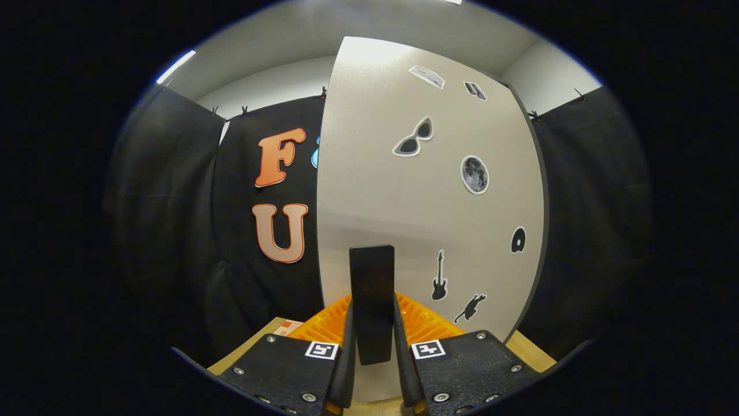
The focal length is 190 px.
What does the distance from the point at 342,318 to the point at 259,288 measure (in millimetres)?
967

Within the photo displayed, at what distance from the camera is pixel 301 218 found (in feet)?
2.39

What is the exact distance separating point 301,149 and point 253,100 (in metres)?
0.69

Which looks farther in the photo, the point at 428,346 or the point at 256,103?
the point at 256,103

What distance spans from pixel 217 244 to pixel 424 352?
1118 millimetres

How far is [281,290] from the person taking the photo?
0.77 metres

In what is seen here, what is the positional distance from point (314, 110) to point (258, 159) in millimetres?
372

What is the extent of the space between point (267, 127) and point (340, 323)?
3.264ft

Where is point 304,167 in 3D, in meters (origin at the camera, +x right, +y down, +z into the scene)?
(-0.293, -0.228, 0.716)

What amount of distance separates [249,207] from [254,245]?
209 millimetres

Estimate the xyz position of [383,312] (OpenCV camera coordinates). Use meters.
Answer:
(0.006, 0.086, 0.128)

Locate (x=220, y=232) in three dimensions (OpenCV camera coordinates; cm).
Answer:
(-83.9, 10.4, 76.1)

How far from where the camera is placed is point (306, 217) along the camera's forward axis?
72.4 centimetres

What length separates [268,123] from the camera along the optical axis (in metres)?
0.73

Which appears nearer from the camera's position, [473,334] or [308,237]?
[473,334]

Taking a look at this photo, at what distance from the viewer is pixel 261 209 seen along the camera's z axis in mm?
752

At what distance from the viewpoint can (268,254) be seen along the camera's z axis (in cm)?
76.3

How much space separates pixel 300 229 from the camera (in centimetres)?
73.0

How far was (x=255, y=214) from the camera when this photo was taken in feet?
2.48

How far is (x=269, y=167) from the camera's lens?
2.399 feet

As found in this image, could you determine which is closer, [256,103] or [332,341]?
[332,341]
